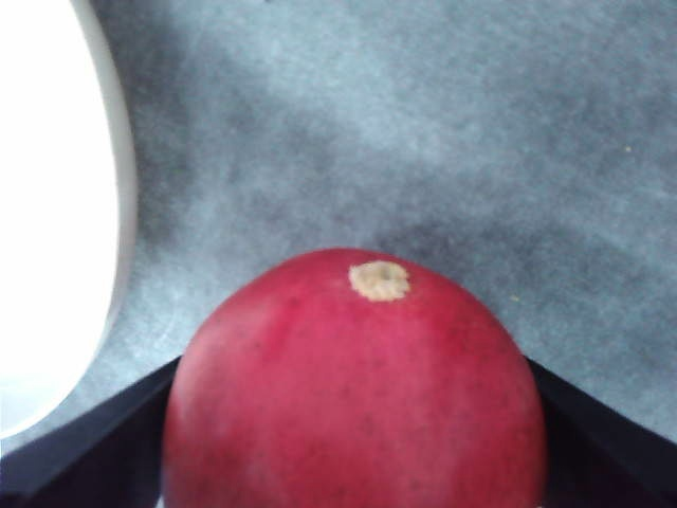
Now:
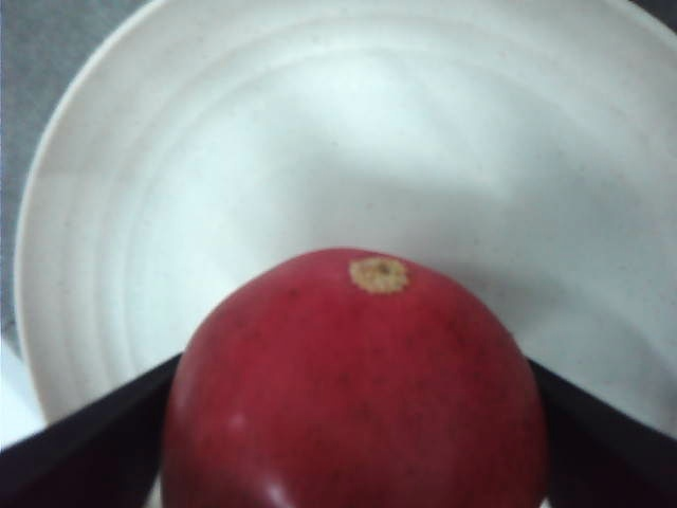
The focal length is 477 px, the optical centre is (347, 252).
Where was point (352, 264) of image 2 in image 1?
moved
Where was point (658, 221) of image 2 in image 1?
out of view
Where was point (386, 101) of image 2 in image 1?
out of view
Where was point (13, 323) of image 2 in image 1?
out of view
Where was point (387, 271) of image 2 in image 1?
moved
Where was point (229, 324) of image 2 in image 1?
moved
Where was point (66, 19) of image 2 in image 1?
out of view
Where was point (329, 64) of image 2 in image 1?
out of view
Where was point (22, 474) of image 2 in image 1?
on the gripper
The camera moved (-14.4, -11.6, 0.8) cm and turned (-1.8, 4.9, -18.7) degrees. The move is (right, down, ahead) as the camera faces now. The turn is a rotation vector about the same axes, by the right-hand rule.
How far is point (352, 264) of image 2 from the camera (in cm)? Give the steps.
Match in image 1: it moved, so can't triangulate
Estimated depth: about 9.0 cm
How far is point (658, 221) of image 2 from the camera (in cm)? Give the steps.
Match in image 1: out of view, so can't triangulate
Estimated depth: about 11.1 cm
